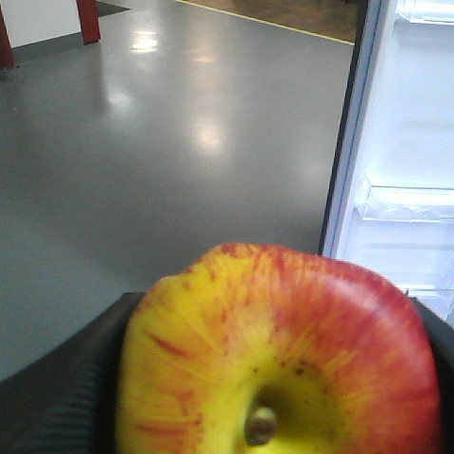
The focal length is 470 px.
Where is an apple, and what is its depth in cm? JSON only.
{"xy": [268, 349], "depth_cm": 8.6}
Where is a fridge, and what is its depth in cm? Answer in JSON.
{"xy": [453, 193], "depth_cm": 96.6}
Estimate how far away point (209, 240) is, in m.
1.891
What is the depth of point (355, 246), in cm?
104.1
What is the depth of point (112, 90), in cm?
302.5
